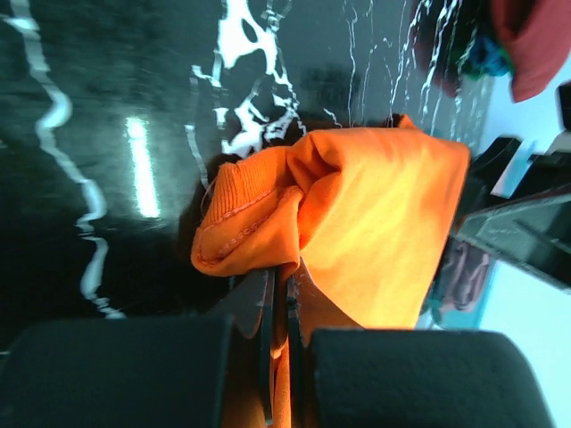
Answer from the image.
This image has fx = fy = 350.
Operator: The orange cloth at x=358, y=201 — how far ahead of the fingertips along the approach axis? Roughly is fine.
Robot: 3 centimetres
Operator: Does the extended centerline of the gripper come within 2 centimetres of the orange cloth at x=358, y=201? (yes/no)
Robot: No
